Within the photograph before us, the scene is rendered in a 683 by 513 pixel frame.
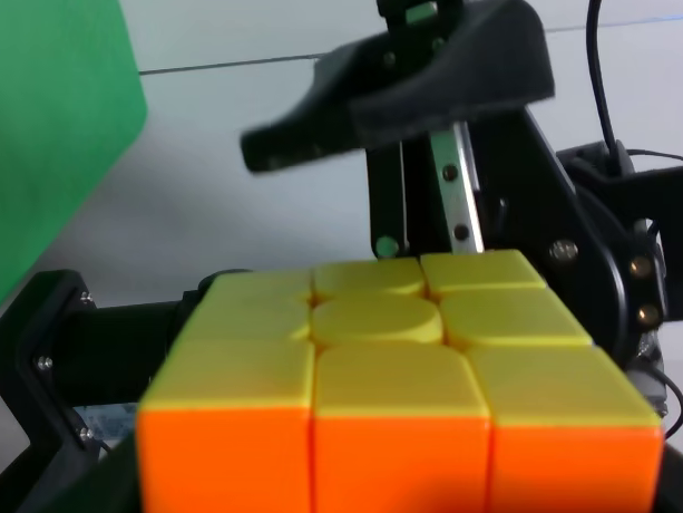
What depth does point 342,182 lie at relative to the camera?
0.657 m

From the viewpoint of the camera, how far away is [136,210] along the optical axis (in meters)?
0.672

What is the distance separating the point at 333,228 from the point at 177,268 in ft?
0.559

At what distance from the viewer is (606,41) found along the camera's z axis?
576 millimetres

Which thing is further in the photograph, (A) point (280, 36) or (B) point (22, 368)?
(A) point (280, 36)

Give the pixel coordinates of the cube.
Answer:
(377,379)

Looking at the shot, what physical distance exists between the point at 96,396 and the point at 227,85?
0.296 metres

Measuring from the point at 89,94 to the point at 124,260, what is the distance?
0.708ft

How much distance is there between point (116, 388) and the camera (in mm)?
449

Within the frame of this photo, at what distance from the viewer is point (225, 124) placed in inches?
24.74

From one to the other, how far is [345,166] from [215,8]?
0.599 ft

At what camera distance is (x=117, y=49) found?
57.0cm

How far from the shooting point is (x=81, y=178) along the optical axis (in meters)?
0.532

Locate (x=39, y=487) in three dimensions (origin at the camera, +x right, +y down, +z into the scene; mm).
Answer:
(-200, 154, 455)

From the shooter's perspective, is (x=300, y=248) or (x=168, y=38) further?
(x=300, y=248)

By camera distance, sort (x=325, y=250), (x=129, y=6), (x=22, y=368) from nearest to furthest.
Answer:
(x=22, y=368), (x=129, y=6), (x=325, y=250)

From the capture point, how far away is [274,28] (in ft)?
1.899

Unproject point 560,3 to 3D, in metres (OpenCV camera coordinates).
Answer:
(0.180, -0.207, 0.560)
